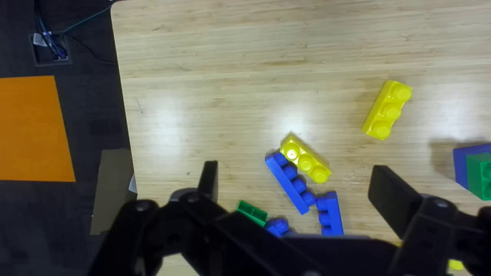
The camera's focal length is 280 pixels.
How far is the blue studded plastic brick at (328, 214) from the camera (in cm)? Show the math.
Actual span: about 3.7 cm
Edge pixels: (319, 216), (339, 212)
Span in pixels = sqrt((339 - 319)^2 + (216 - 212)^2) = 20 px
Depth = focal length * actual span / span in pixels = 280 * 3.7 / 20 = 51.8 cm
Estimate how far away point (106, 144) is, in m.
1.772
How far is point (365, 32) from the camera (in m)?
0.473
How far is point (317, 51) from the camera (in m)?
0.494
